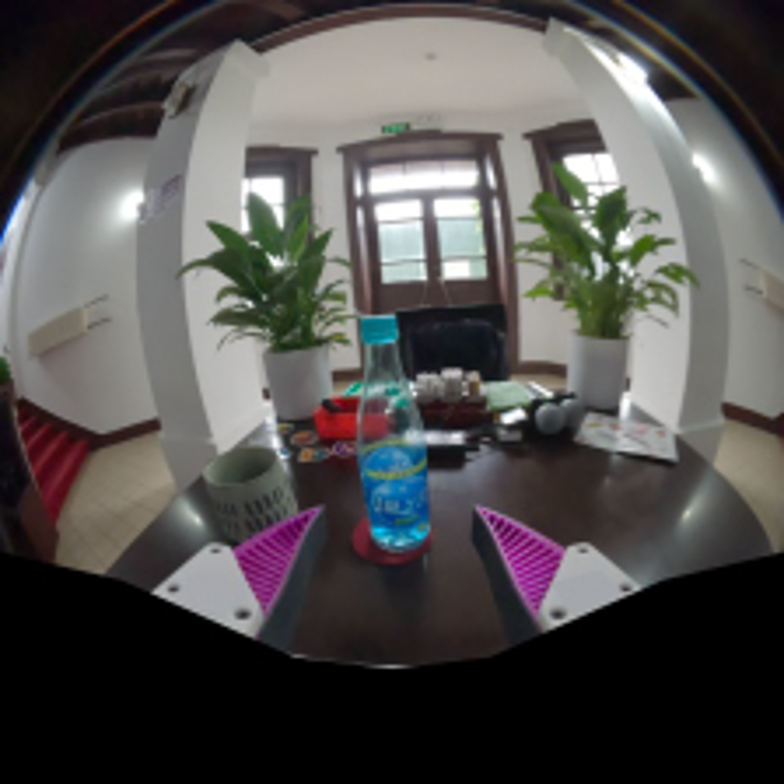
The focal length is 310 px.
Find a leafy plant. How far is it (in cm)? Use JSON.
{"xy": [593, 246], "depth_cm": 50.6}
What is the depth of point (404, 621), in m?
0.209
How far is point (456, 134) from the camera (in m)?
2.438
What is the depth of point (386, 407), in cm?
24.7
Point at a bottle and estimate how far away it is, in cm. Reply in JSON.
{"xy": [390, 435], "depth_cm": 24.7}
